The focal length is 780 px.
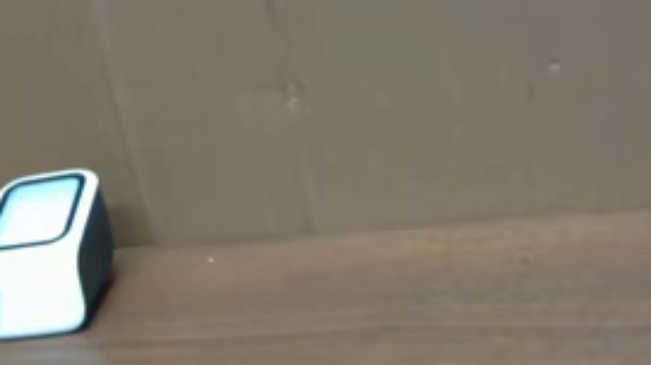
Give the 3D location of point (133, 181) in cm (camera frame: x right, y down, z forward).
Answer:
(-17.0, -0.1, 67.8)

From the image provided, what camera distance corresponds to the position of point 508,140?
601 millimetres

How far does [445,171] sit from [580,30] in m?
0.14

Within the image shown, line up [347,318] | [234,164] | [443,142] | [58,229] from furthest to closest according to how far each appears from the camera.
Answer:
[234,164] → [443,142] → [58,229] → [347,318]

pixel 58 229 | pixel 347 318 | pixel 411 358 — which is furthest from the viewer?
pixel 58 229

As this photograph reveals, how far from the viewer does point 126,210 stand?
2.263 ft

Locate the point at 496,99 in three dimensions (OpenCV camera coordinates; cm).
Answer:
(12.2, -5.8, 59.2)

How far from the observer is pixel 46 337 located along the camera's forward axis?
55.0 centimetres

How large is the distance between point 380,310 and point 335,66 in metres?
0.20

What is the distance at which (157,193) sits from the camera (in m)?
0.68

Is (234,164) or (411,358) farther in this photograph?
(234,164)

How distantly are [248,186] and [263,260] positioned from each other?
0.229ft

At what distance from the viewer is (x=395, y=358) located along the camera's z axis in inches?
18.12

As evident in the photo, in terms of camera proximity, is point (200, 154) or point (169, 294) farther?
point (200, 154)

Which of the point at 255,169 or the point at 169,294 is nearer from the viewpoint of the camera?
the point at 169,294

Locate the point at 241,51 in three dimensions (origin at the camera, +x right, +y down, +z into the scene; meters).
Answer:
(-0.067, -0.100, 0.616)

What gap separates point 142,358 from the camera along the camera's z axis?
0.50m

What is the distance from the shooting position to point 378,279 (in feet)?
1.84

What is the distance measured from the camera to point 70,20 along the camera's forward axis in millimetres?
634

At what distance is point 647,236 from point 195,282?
328 mm

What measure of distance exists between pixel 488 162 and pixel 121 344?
30.5cm

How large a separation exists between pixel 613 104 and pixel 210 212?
32.5 centimetres

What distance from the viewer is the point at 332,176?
2.096ft
